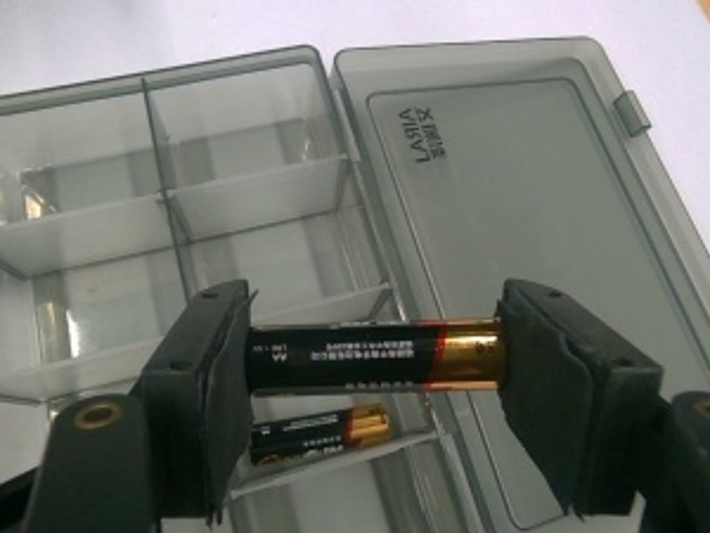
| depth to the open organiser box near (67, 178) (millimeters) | 212 |
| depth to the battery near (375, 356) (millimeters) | 83 |
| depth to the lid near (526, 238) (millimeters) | 218 |
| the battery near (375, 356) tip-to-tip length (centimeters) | 4.3 |
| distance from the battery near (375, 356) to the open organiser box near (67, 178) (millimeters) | 183 |
